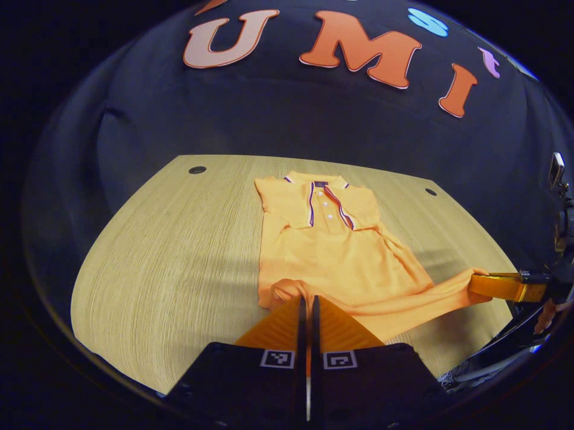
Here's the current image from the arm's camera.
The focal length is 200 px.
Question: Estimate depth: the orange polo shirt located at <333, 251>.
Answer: 324 mm

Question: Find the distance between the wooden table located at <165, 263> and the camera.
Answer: 269 mm

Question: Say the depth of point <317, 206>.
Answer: 424 mm

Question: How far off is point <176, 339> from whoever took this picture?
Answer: 167 mm

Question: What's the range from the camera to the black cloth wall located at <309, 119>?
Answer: 561 mm

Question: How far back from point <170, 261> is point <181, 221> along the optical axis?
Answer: 82 mm

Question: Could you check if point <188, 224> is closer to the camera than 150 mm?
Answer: no

